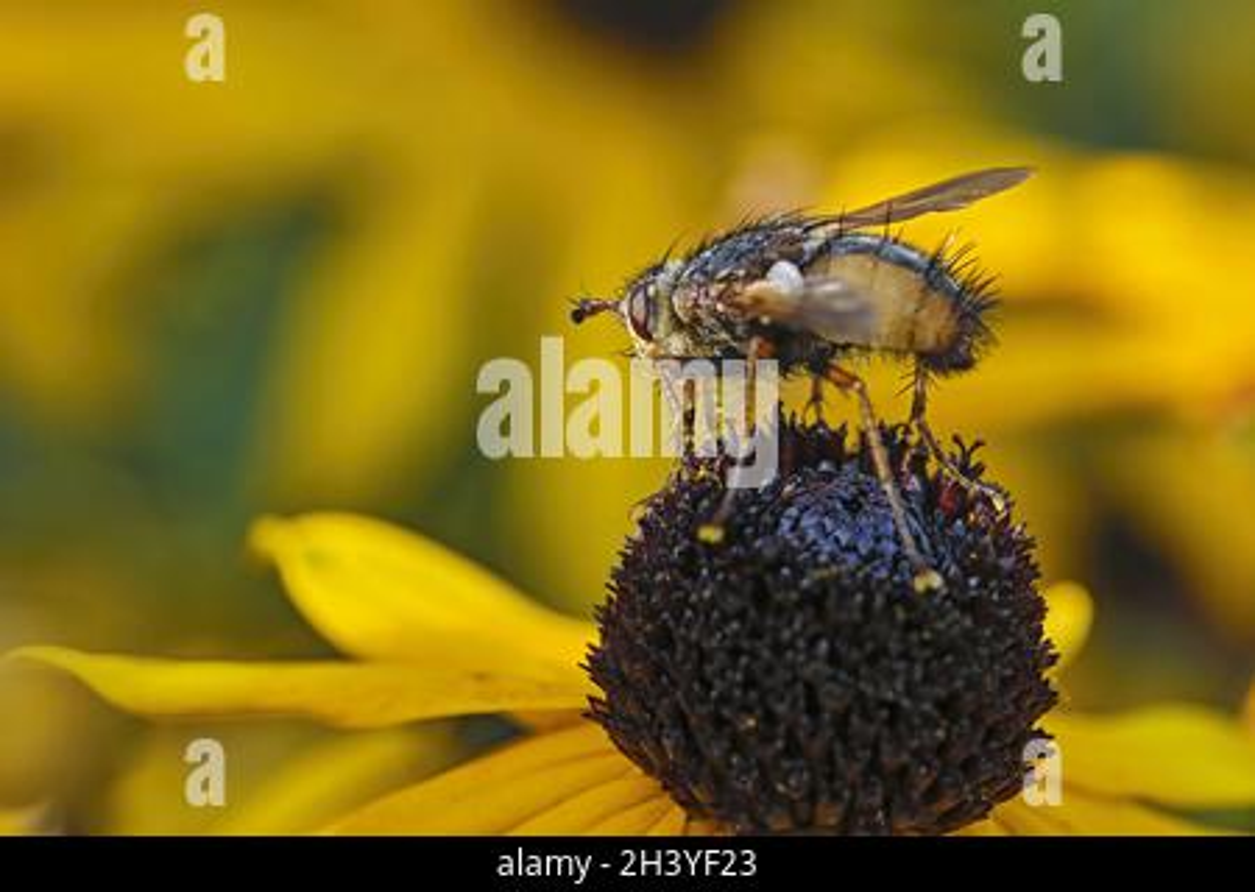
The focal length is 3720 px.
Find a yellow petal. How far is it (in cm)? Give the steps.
Pixel: (305, 687)
Edges: (15, 653), (584, 703)
Apparent size = √((584 − 15)² + (703 − 653)²) = 571 px
Real size ≈ 1.9 cm
Depth = focal length × real size / apparent size = 3720 × 1.9 / 571 = 12.4 cm
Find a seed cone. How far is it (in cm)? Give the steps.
Pixel: (824, 645)
Edges: (601, 634), (1052, 656)
Apparent size = √((1052 − 601)² + (656 − 634)²) = 452 px
Real size ≈ 1.4 cm
Depth = focal length × real size / apparent size = 3720 × 1.4 / 452 = 11.5 cm
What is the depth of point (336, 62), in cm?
14.3
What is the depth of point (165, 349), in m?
0.14
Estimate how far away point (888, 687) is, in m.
0.11
